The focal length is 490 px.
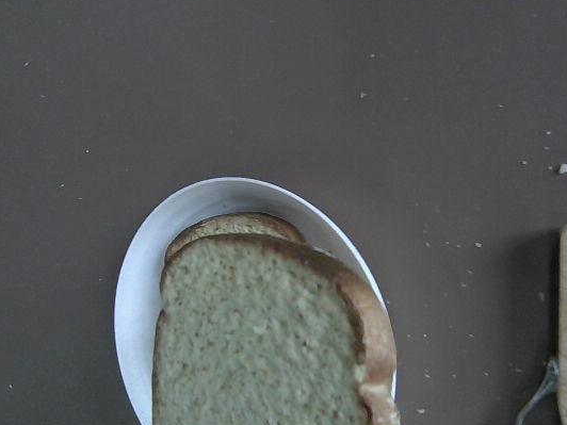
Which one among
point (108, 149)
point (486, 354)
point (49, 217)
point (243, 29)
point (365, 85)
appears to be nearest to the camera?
point (486, 354)

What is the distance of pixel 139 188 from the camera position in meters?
0.365

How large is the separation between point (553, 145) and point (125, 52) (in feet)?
0.962

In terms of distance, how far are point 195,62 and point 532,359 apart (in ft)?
0.882

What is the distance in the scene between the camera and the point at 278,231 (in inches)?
11.11

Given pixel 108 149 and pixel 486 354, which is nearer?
pixel 486 354

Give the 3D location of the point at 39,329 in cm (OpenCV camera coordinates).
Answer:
(-20.7, 10.0, 42.9)

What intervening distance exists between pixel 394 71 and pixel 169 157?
0.548 ft

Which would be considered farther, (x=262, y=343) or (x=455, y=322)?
(x=455, y=322)

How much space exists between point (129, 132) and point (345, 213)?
181 millimetres

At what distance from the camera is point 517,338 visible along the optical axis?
0.782 ft

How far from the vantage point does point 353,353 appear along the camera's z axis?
6.61 inches

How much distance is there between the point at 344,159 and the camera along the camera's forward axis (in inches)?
11.14

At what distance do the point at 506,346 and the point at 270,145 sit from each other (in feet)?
0.573

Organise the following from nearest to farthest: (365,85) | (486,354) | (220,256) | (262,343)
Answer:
(262,343) < (220,256) < (486,354) < (365,85)

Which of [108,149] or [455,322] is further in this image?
[108,149]

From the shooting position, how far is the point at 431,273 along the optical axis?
0.260m

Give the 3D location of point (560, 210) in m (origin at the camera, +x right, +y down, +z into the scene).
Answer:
(0.131, -0.001, 0.228)

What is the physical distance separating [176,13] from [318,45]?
0.375 ft

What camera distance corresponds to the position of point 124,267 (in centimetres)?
33.9

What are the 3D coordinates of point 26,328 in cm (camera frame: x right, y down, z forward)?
(-22.4, 10.1, 44.0)

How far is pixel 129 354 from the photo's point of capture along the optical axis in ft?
1.131

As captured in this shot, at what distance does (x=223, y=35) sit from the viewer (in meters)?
0.322
